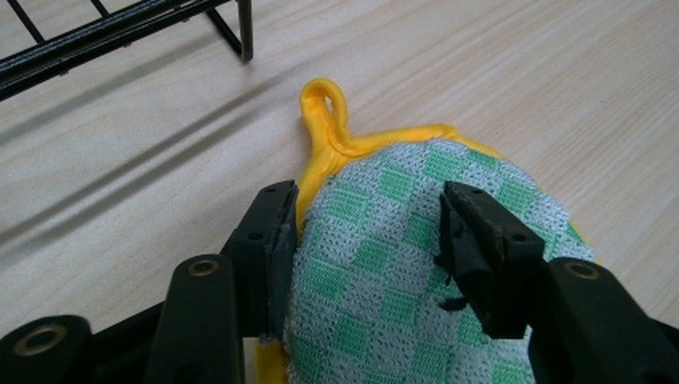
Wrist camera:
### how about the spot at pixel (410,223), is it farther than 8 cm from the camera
Yes

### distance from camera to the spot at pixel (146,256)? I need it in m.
0.114 m

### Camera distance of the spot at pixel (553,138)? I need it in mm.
157 mm

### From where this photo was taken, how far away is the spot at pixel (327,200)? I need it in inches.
4.0 in

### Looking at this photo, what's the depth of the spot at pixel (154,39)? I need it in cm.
13.2 cm

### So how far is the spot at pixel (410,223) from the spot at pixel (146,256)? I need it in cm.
8.6 cm

